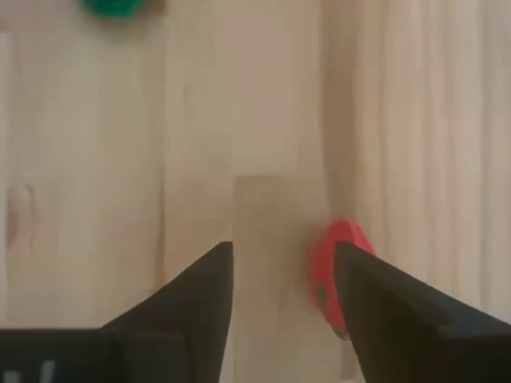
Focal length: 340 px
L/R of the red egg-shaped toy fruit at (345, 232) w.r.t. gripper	right
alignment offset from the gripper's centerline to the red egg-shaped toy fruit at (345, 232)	right 54mm / down 58mm
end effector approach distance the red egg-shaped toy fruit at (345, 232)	126mm
